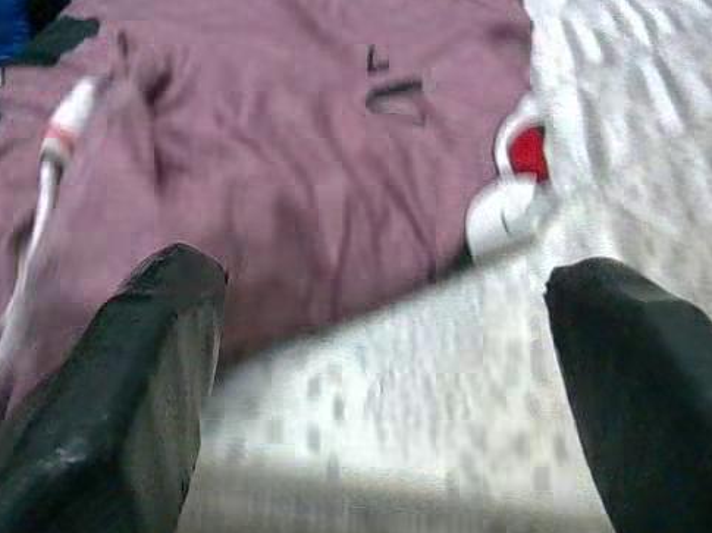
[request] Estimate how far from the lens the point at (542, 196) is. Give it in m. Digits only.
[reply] 0.340
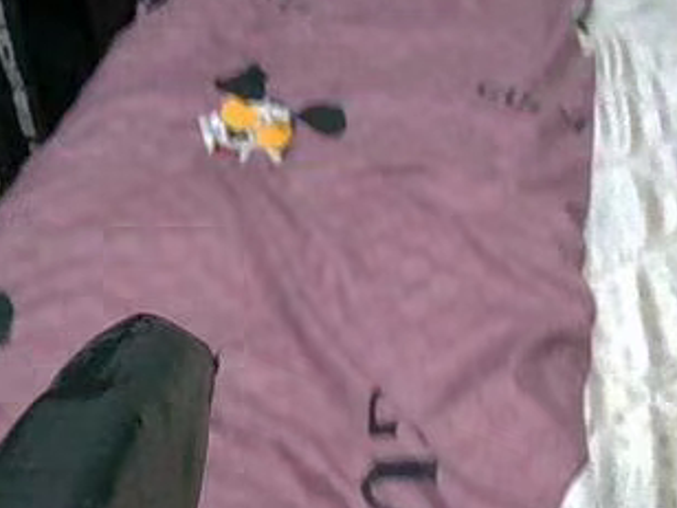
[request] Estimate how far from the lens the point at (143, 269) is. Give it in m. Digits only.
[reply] 0.579
